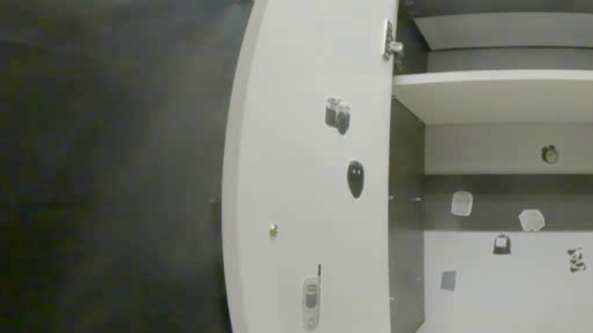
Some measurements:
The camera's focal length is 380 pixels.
Q1. Okay, the cabinet at (532, 96) versus pixel (403, 25): which one's closer to the camera?
A1. the cabinet at (532, 96)

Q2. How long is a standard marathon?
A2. About 42.2 kilometres

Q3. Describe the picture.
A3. A white cabinet-like unit with an open, shelved interior has small sticker-like pictures on its surfaces, next to a dark area on the left.

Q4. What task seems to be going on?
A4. No task is clearly under way; the camera is just facing a piece of furniture with stickers or cut-out pictures on it.

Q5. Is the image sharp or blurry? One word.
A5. Blurry

Q6. Please verify whether the lens is less than 0.2 meters from pixel (552, 10). (yes/no)
A6. no

Q7. Tell me the distance from the viewpoint to pixel (262, 160).
A7. 0.241 meters

